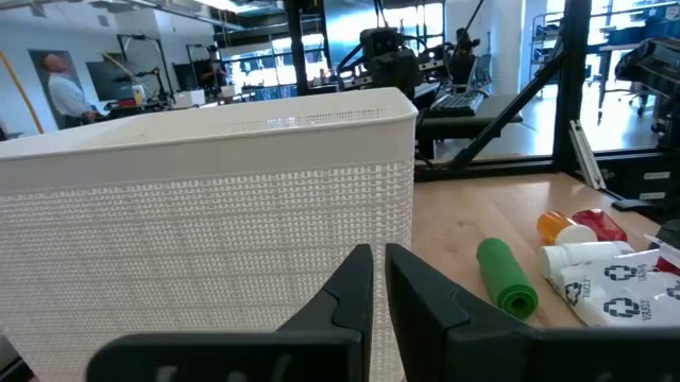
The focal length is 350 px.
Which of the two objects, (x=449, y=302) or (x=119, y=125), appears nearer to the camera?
(x=449, y=302)

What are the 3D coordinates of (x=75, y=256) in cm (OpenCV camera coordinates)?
(-18.5, 4.3, 23.7)

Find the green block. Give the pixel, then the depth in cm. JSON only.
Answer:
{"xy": [505, 278], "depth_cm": 35.0}

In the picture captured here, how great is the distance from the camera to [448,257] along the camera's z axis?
0.47m

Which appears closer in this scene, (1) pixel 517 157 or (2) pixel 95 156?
(2) pixel 95 156

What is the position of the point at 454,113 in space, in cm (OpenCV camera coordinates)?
(36.7, -26.7, 112.7)

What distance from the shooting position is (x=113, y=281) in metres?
0.24

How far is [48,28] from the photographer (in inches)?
124.16

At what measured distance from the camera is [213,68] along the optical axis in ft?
14.09

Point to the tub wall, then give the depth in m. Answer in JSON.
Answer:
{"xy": [213, 212], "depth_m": 0.217}

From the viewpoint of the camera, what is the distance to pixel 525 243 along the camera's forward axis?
47.6 cm

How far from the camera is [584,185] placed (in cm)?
64.9

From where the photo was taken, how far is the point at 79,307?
25.6 centimetres

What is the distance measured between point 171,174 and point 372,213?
0.12m

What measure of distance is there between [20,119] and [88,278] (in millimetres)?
3555

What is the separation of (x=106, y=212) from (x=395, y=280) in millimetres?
213

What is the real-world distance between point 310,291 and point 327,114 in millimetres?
275

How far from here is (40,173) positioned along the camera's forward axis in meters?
0.21

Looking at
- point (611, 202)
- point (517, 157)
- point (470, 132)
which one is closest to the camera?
point (611, 202)
